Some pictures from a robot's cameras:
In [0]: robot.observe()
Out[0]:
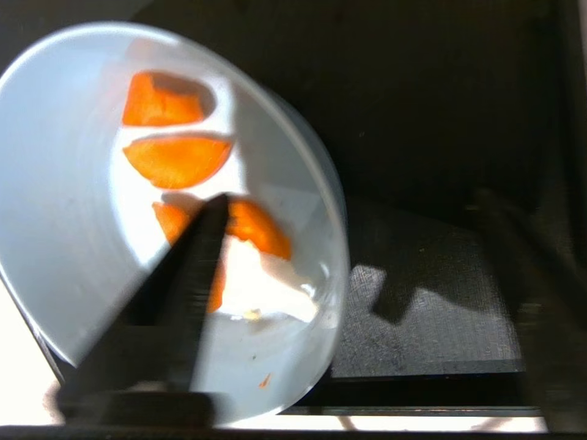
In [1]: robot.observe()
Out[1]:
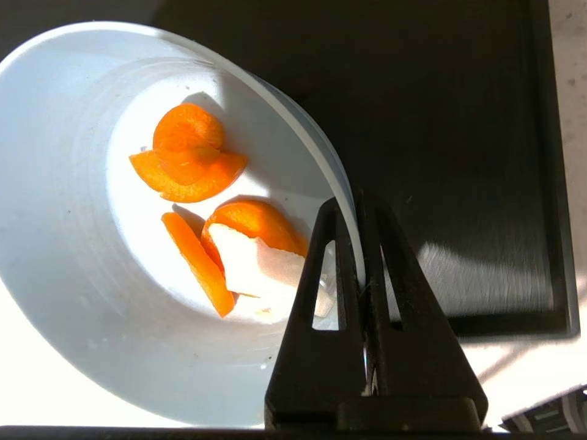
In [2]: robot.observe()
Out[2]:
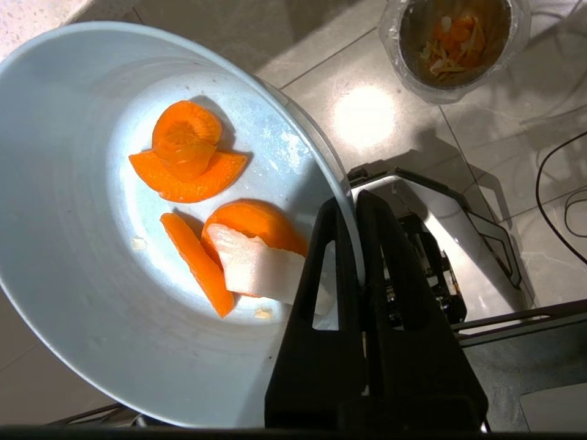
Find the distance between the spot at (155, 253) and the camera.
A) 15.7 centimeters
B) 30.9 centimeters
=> A) 15.7 centimeters
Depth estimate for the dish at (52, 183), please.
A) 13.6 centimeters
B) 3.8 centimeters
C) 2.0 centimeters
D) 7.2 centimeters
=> A) 13.6 centimeters
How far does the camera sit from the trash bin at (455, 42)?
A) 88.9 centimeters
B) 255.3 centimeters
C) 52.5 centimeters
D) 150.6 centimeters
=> A) 88.9 centimeters
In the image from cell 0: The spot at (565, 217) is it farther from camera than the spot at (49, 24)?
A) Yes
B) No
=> B) No
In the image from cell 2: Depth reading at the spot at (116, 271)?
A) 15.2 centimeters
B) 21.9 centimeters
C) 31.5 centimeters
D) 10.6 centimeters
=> A) 15.2 centimeters
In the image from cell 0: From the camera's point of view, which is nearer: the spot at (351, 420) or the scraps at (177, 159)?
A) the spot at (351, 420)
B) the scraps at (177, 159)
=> B) the scraps at (177, 159)
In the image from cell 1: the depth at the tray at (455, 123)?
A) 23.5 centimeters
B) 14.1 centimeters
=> B) 14.1 centimeters
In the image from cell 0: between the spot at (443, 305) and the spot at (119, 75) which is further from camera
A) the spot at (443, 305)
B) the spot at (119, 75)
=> A) the spot at (443, 305)
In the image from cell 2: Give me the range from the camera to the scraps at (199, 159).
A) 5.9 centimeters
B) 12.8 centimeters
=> B) 12.8 centimeters
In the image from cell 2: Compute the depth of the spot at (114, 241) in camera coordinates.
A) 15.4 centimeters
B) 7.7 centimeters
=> A) 15.4 centimeters
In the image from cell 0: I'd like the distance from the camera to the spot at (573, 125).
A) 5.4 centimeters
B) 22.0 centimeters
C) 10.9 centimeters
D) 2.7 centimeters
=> C) 10.9 centimeters
